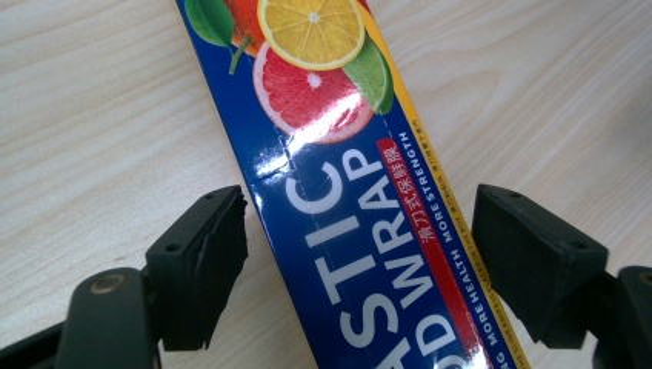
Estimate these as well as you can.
Question: Tell which is farther away: the spot at pixel <608, 42> or the spot at pixel <538, 243>.
A. the spot at pixel <538, 243> B. the spot at pixel <608, 42>
Answer: B. the spot at pixel <608, 42>

Question: So how far away from us is the plastic wrap box at <346, 214> in this picture?
A. 12.2 centimetres B. 5.9 centimetres C. 8.5 centimetres D. 4.1 centimetres
Answer: C. 8.5 centimetres

Question: Would the spot at pixel <488, 346> be more than 11 centimetres from the camera in this shot?
A. No B. Yes
Answer: A. No

